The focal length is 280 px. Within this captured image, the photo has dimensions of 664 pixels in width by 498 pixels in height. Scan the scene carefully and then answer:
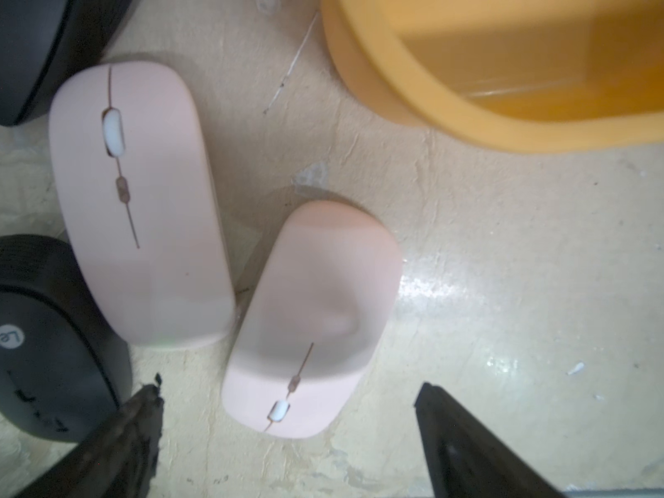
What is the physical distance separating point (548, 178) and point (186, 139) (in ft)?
0.494

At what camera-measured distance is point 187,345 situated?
11.7 centimetres

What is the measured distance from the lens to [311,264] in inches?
4.60

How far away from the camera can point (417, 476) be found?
6.77 inches

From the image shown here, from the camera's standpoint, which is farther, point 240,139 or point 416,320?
point 416,320

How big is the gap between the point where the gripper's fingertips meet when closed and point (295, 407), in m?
0.042

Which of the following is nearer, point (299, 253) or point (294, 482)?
point (299, 253)

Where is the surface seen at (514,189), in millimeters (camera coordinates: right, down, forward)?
(78, -25, 133)

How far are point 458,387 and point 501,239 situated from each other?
0.076 meters

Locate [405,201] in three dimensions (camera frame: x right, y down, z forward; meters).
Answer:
(0.031, -0.020, 0.127)

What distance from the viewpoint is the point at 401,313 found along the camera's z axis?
5.56 inches

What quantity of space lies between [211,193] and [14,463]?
184 millimetres

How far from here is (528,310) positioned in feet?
0.494

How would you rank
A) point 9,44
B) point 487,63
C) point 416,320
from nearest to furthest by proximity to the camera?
1. point 9,44
2. point 487,63
3. point 416,320

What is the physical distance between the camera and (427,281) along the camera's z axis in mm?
139

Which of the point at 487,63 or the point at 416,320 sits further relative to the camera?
the point at 416,320

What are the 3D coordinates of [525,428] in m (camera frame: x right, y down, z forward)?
(0.105, 0.093, 0.172)

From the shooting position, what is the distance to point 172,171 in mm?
93

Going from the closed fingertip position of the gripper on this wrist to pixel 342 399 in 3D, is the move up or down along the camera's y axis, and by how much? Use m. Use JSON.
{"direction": "down", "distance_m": 0.018}

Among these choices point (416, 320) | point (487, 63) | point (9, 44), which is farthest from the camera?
point (416, 320)

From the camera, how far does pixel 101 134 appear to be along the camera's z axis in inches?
3.41

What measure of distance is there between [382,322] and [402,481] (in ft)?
0.351

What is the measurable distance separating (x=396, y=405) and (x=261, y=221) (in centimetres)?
11.6

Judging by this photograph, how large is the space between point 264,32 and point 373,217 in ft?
0.265

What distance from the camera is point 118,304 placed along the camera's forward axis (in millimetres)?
103

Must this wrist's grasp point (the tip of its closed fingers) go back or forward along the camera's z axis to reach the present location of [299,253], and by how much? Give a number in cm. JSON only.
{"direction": "forward", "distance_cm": 2.0}

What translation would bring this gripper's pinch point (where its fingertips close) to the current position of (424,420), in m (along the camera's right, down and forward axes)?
(0.043, 0.006, 0.005)
